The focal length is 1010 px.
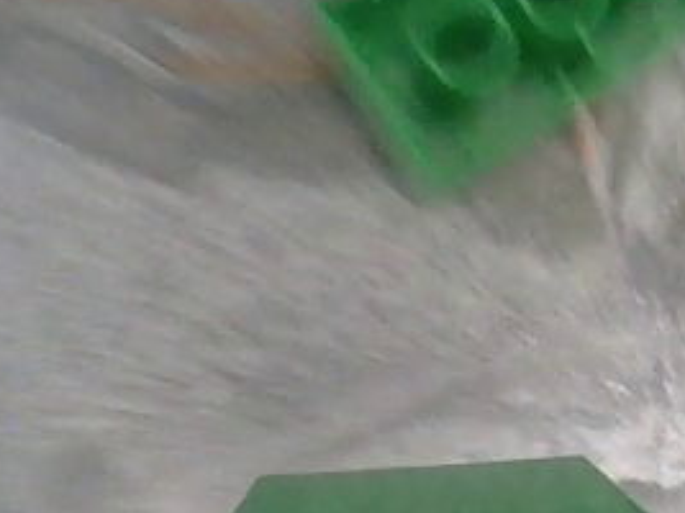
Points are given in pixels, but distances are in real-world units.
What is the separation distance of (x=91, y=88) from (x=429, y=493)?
101 millimetres

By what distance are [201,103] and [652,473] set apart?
92 millimetres

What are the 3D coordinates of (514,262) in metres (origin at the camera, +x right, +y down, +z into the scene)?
(0.028, 0.001, 0.159)

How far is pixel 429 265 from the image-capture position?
15.9 centimetres

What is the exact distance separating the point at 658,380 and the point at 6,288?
10.3cm

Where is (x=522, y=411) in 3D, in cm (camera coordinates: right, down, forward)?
(2.8, 2.5, 15.7)

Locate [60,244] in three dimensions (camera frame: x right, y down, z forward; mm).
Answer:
(-43, -2, 159)

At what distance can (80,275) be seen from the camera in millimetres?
159

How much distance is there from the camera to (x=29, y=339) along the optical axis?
0.517 feet

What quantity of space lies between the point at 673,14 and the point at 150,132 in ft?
0.267

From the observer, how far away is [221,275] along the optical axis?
0.521ft

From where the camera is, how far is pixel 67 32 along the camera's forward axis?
0.534 feet

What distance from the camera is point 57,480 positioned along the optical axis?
15.5 centimetres

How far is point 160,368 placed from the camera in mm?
157

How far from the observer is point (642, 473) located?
0.156 meters

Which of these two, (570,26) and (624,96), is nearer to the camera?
(570,26)

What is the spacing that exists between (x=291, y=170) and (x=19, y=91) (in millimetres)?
44

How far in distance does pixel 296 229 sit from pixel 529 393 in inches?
1.77

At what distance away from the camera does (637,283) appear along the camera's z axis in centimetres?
15.9
